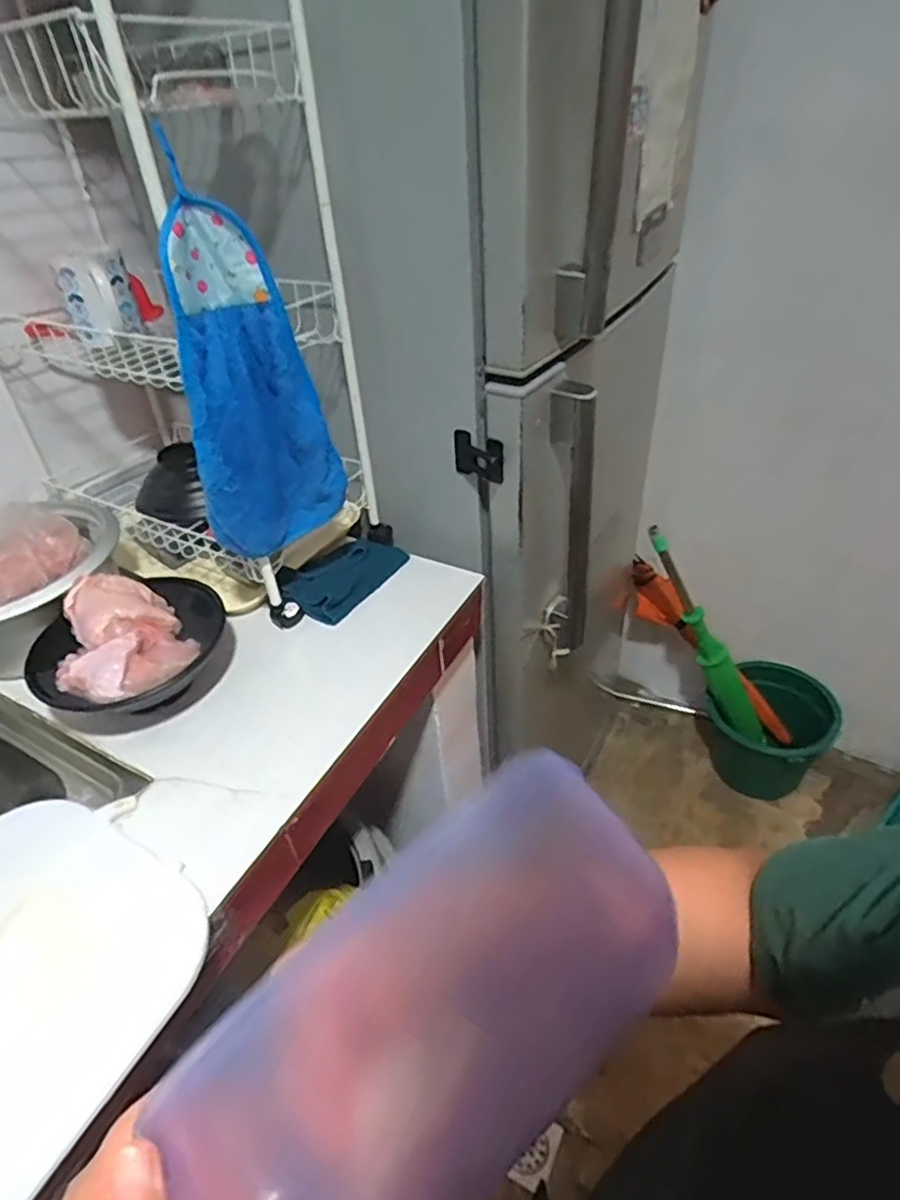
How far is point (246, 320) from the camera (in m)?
0.609
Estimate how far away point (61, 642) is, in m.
0.633
